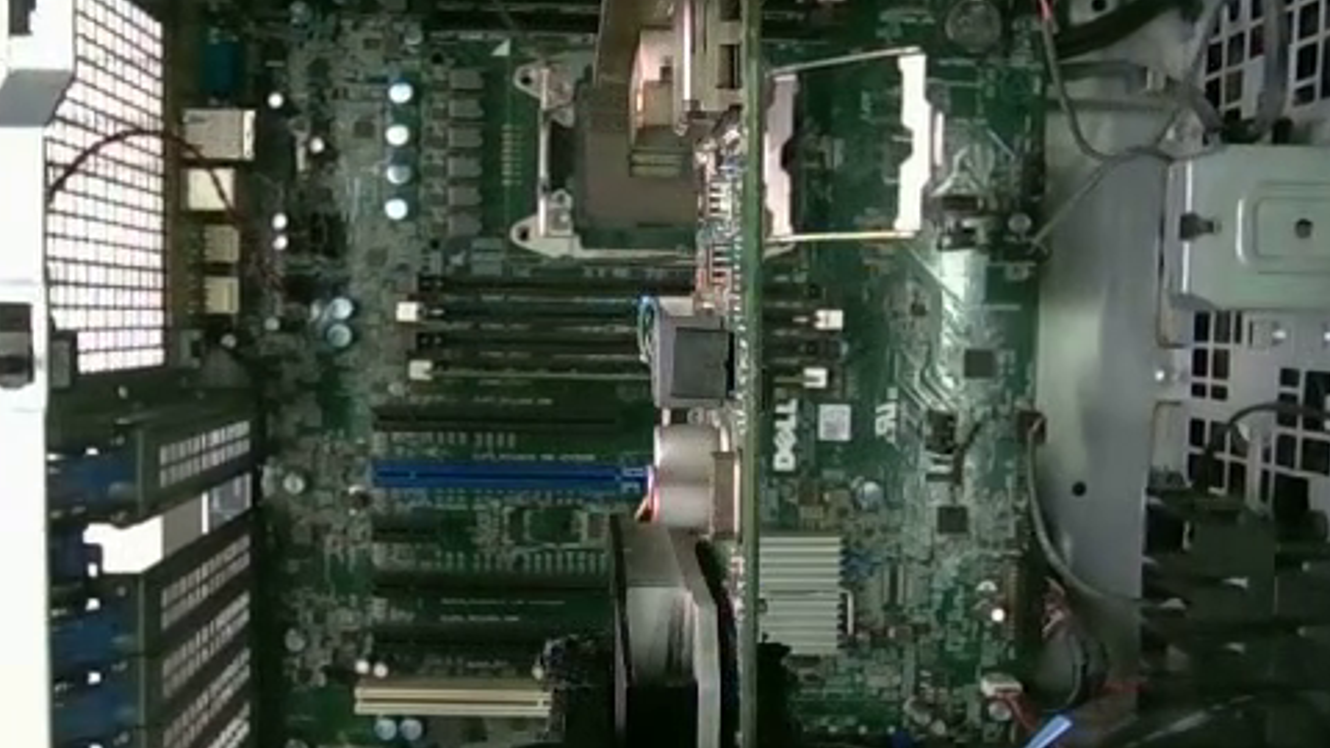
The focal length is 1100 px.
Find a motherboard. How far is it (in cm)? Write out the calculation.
Location: (428, 270)
Endpoints: (227, 344), (1033, 321)
Size in pixels = √((1033 - 227)² + (344 - 321)²) = 806 px
True size ≈ 29.5 cm
Depth = focal length · true size / size in pixels = 1100 · 29.5 / 806 = 40.3 cm
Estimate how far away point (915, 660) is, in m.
0.41
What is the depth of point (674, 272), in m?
0.40
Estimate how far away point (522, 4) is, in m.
0.39
